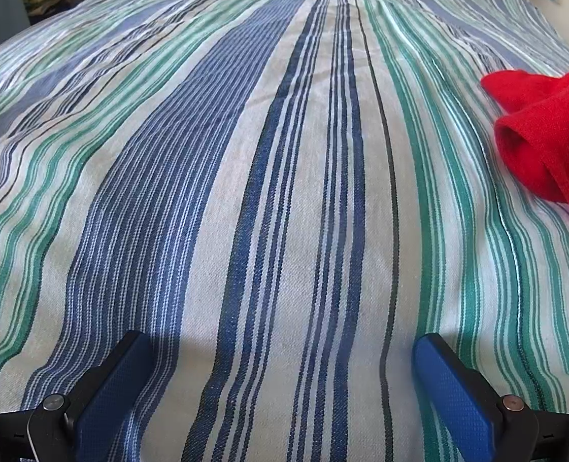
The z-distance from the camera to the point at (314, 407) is 7.0 cm.
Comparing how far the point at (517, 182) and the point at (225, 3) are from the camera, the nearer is the point at (517, 182).
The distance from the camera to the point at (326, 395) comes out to 7.2 cm.
